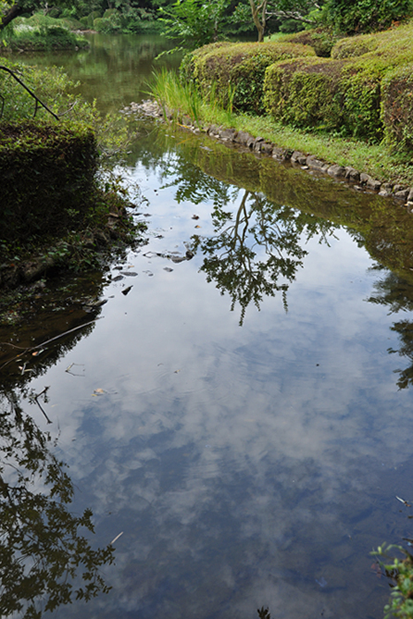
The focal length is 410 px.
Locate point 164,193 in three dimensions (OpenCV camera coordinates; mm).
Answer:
(-740, -2027, 7121)

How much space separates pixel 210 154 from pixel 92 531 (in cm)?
831

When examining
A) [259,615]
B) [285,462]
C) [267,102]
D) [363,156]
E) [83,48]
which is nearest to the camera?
[259,615]

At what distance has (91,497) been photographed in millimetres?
2283

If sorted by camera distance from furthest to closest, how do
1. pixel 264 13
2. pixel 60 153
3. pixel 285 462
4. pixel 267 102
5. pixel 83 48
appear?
1. pixel 83 48
2. pixel 264 13
3. pixel 267 102
4. pixel 60 153
5. pixel 285 462

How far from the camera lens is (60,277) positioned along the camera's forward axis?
4.36 metres

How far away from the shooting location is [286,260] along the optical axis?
4949mm

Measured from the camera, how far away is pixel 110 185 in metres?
5.68

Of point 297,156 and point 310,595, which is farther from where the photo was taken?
point 297,156

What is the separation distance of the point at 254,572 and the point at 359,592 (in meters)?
0.48

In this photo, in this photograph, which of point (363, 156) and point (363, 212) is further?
point (363, 156)

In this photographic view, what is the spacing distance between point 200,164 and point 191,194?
5.85 ft

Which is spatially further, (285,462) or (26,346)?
(26,346)

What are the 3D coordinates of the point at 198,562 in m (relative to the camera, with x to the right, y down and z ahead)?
(-0.04, 1.23, 1.98)

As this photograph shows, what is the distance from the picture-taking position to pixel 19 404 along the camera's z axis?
291cm

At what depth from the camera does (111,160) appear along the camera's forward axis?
18.7 ft

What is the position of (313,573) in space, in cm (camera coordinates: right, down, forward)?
(51, 125, 194)

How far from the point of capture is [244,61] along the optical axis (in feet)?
34.6

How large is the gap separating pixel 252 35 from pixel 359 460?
44690mm

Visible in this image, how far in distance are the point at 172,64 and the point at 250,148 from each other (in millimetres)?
16822

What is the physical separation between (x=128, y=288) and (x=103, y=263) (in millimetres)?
671

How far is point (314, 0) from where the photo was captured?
15789 mm

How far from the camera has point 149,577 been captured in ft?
6.28
